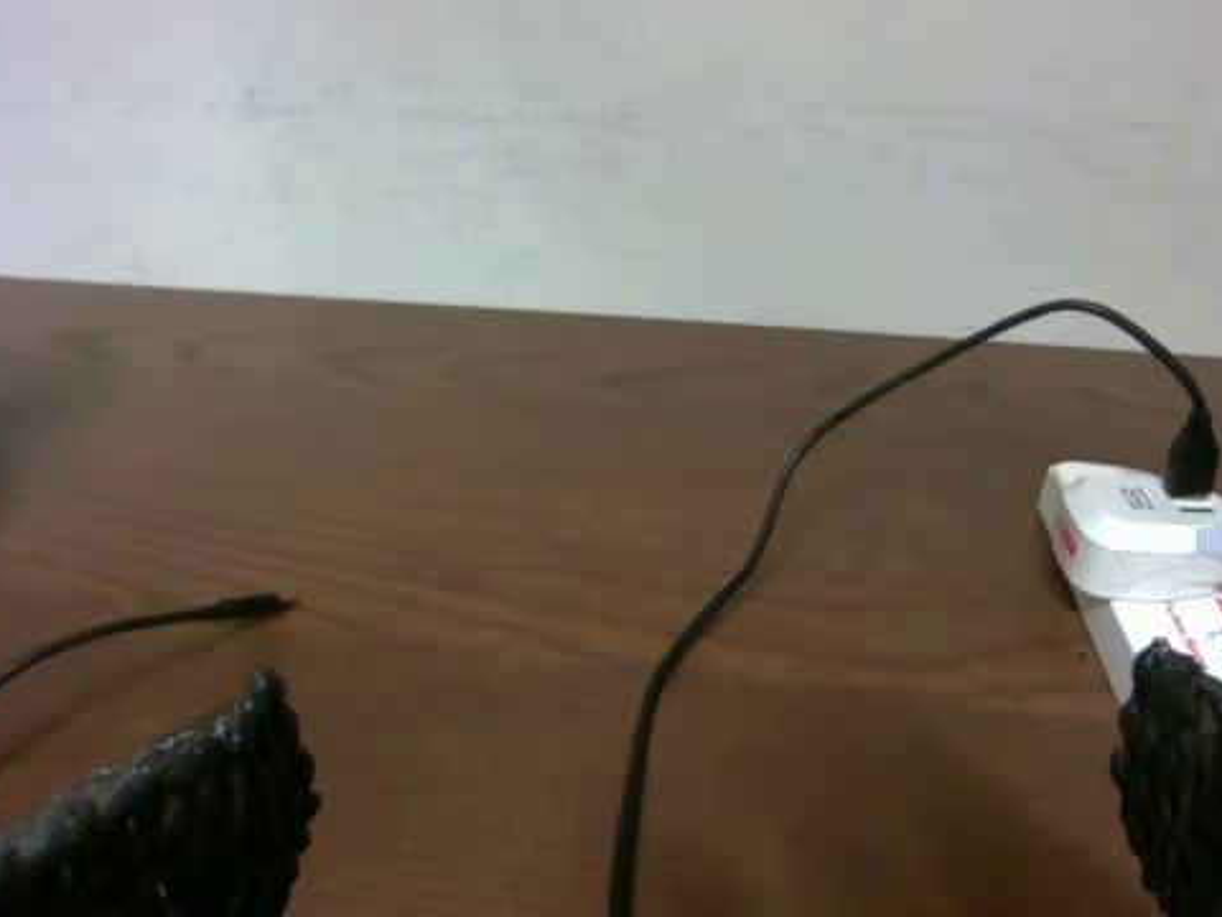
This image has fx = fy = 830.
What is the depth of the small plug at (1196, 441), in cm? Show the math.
Physical span ≈ 3.3 cm
Edges: (1186, 494), (1203, 412)
Apparent span = √((1203 − 1186)² + (494 − 412)²) = 84 px
Depth = focal length × physical span / apparent span = 830 × 3.3 / 84 = 32.6 cm
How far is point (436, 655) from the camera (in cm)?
32.8
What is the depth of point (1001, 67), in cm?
50.8
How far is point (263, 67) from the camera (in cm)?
56.9
